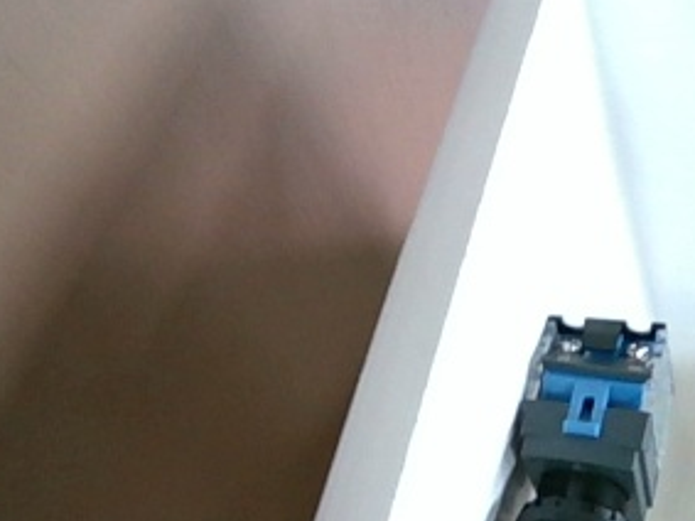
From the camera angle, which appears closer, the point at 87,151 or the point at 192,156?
the point at 87,151

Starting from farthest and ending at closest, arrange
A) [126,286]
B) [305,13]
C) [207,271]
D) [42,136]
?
[305,13]
[207,271]
[126,286]
[42,136]

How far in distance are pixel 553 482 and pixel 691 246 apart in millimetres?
109

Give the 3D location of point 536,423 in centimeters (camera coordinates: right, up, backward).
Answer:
(4.3, -3.7, -21.4)

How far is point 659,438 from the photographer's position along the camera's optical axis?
22.1 cm

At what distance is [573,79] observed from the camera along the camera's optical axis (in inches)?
9.47

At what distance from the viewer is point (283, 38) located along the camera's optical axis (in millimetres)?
263

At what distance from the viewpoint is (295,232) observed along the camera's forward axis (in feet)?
0.92

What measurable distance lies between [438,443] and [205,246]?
8.3 centimetres

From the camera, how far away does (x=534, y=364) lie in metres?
0.23

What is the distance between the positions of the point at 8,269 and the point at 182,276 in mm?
53

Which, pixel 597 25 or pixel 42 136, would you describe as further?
pixel 597 25

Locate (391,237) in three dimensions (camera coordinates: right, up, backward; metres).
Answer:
(0.015, 0.007, -0.330)

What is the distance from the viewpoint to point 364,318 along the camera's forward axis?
1.053 ft

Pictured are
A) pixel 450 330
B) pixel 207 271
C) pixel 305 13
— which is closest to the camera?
pixel 450 330

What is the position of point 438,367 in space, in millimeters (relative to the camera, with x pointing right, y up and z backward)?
(14, -17, -148)

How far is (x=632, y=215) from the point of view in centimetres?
27.7

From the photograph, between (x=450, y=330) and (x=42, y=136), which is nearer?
(x=450, y=330)

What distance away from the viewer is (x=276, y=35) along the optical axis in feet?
0.85

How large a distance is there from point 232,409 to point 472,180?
124 mm

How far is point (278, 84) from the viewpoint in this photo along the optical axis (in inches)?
10.35

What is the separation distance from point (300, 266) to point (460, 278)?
0.438 ft

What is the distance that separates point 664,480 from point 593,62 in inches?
5.99
